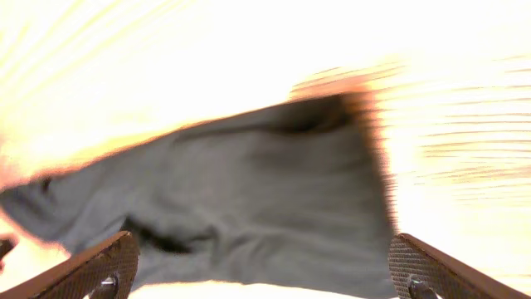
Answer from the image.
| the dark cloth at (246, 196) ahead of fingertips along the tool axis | 142 mm |
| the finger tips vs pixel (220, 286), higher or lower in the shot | higher |
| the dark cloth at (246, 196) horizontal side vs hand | left |
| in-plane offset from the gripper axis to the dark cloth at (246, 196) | 17 mm left; 77 mm down |
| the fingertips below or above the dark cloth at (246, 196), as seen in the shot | below |
